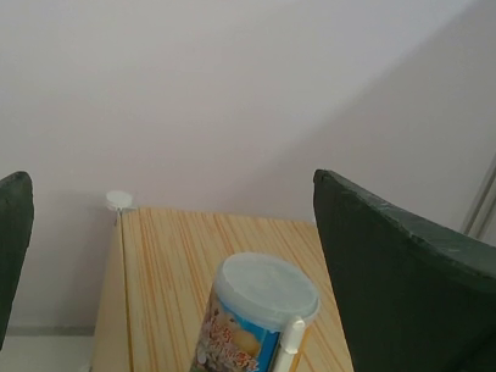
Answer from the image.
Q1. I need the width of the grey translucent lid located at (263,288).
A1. The grey translucent lid located at (263,288): about 6 centimeters.

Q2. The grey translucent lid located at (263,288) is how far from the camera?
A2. Somewhere near 28 centimeters.

